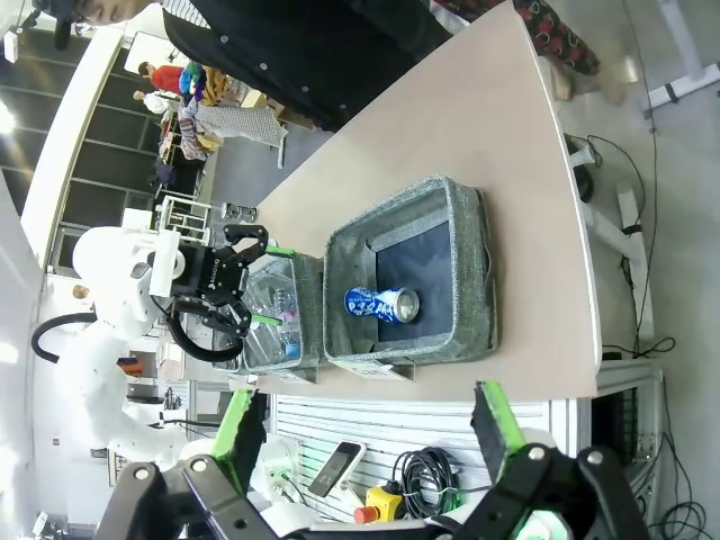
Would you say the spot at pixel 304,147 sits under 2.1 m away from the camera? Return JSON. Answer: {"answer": false}
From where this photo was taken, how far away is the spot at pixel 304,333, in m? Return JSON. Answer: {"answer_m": 0.72}
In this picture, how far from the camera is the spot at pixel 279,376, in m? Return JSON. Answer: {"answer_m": 0.91}
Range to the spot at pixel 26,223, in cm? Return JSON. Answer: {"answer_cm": 425}
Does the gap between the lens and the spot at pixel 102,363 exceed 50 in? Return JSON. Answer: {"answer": false}
